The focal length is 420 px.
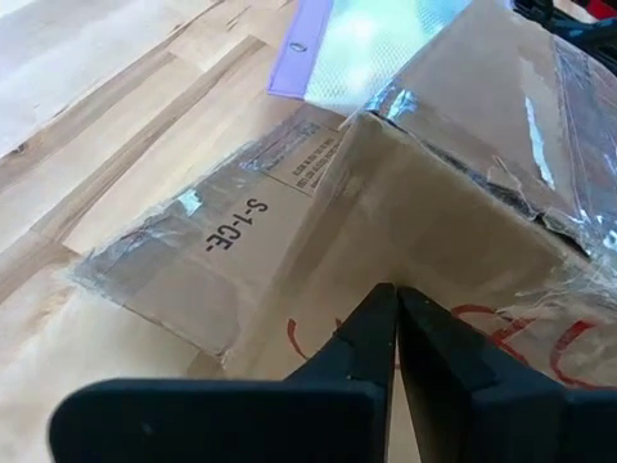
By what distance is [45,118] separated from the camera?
291mm

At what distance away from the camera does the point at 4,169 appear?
10.46 inches

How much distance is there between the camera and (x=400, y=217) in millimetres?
103

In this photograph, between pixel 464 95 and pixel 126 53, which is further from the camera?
pixel 126 53

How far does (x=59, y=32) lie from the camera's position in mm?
333

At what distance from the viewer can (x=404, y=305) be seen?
91 millimetres

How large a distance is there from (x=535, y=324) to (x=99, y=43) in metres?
0.362

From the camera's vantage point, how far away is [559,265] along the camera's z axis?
94 mm

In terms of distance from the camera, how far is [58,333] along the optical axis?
22.6cm

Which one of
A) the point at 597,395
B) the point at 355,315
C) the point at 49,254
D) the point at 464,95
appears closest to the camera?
the point at 597,395

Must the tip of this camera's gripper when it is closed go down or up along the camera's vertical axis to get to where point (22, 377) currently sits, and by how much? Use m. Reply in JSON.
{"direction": "down", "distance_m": 0.050}

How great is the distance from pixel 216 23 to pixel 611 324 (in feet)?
1.273

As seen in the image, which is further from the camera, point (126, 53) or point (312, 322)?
point (126, 53)

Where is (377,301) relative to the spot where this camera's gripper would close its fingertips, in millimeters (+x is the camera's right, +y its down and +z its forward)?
(-6, -5, -17)

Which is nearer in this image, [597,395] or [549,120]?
[597,395]

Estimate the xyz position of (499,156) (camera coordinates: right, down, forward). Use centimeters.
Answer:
(4.9, -1.9, 10.3)

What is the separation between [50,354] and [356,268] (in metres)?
0.183

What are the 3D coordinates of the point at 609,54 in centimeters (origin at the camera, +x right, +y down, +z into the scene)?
(41.5, -24.4, 53.0)

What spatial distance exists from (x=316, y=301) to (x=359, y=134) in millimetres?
54

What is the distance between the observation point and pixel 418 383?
0.078m

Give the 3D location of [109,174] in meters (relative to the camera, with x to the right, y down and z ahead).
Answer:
(-0.126, -0.037, 0.281)

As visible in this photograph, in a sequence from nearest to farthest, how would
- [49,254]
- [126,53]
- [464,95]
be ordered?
[464,95] < [49,254] < [126,53]

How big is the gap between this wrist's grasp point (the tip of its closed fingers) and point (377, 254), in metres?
0.015

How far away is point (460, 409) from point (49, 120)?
1.045 feet

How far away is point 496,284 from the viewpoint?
4.04 inches

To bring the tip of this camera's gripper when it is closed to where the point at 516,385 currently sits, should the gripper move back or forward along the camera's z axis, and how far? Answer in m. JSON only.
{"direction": "back", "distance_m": 0.051}

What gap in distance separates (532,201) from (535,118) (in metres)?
0.044
